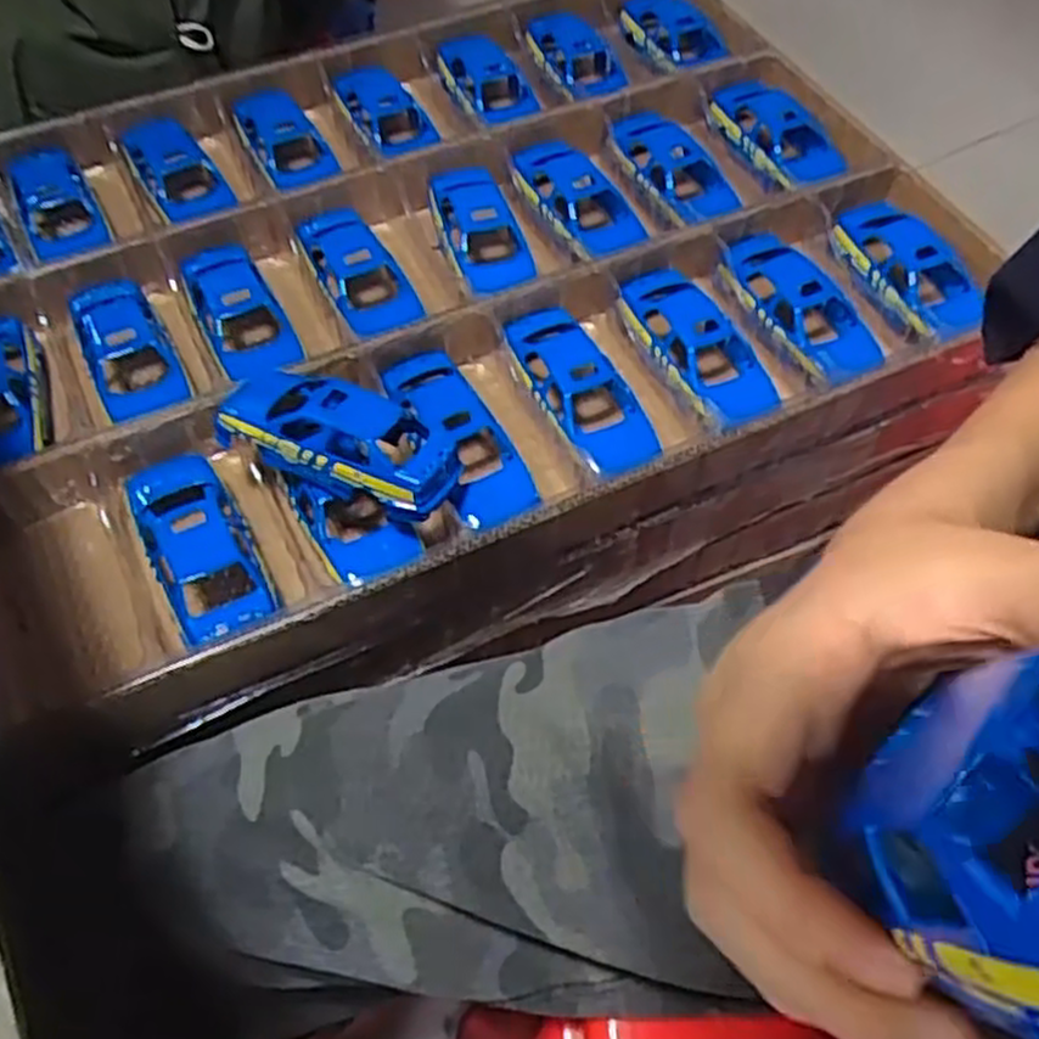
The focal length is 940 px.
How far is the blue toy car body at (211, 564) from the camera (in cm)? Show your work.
Edges: (165, 461), (235, 635)
Real size ≈ 9.7 cm
Apparent size = √((235 − 165)² + (635 − 461)²) = 188 px
Distance from the camera = focal length × real size ÷ apparent size = 940 × 9.7 ÷ 188 = 48.5 cm
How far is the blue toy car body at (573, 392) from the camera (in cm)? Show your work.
Edges: (528, 314), (640, 466)
Real size ≈ 11.1 cm
Apparent size = √((640 − 528)² + (466 − 314)²) = 189 px
Distance from the camera = focal length × real size ÷ apparent size = 940 × 11.1 ÷ 189 = 55.2 cm
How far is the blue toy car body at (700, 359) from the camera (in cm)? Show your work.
Edges: (640, 275), (757, 418)
Real size ≈ 11.3 cm
Apparent size = √((757 − 640)² + (418 − 275)²) = 185 px
Distance from the camera = focal length × real size ÷ apparent size = 940 × 11.3 ÷ 185 = 57.4 cm
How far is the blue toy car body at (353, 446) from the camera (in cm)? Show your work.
Edges: (227, 394), (458, 485)
Real size ≈ 13.1 cm
Apparent size = √((458 − 227)² + (485 − 394)²) = 248 px
Distance from the camera = focal length × real size ÷ apparent size = 940 × 13.1 ÷ 248 = 49.7 cm
